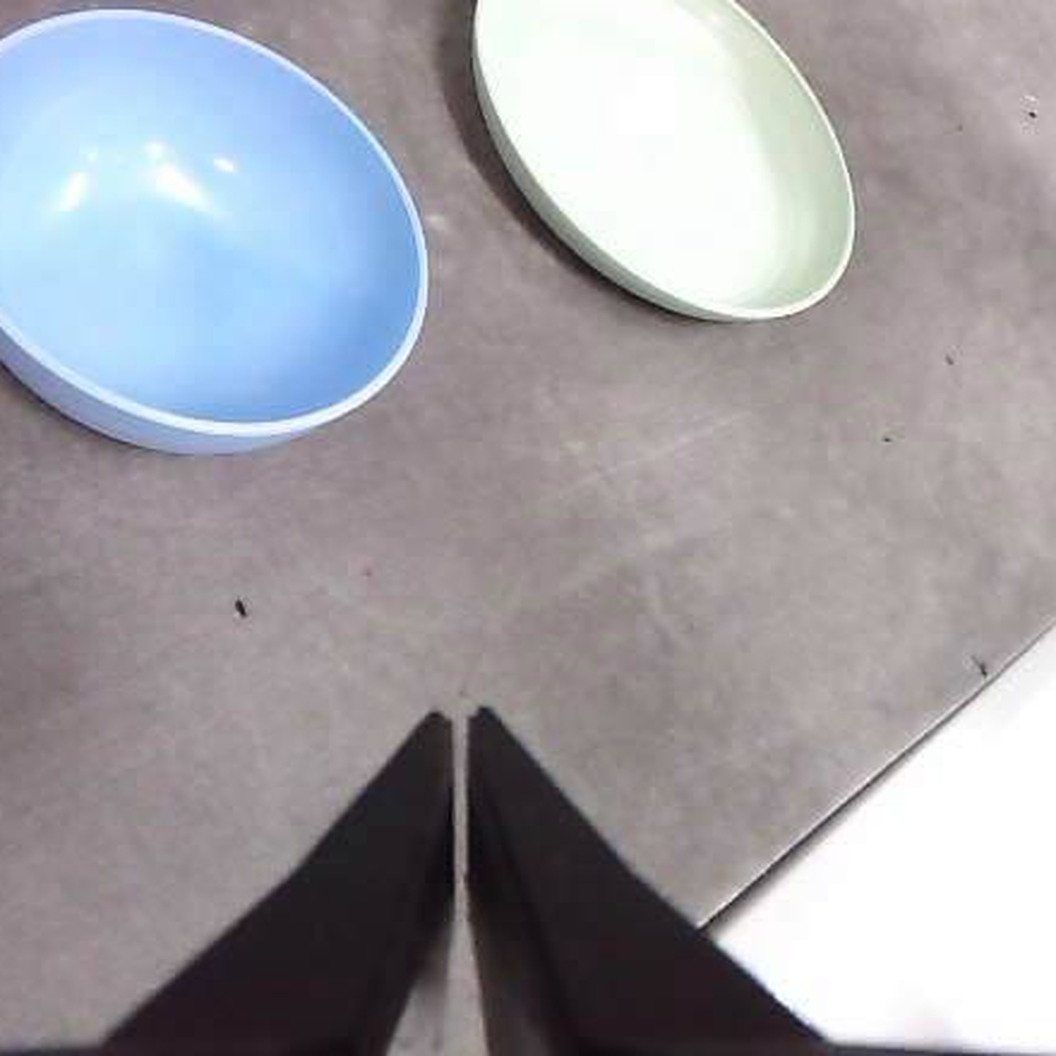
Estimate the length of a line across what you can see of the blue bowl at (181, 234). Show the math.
Real span ≈ 13.3 cm
Opposite edges: (106, 9), (251, 447)
Apparent span = √((251 - 106)² + (447 - 9)²) = 461 px
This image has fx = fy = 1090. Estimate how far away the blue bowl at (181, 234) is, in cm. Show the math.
Distance from the camera = focal length × real span / apparent span = 1090 × 13.3 / 461 = 31.4 cm
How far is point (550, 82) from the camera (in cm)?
47.8
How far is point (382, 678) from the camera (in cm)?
33.2
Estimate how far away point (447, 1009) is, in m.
0.302
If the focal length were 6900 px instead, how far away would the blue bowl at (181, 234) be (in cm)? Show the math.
Distance from the camera = focal length × real span / apparent span = 6900 × 13.3 / 461 = 199.1 cm
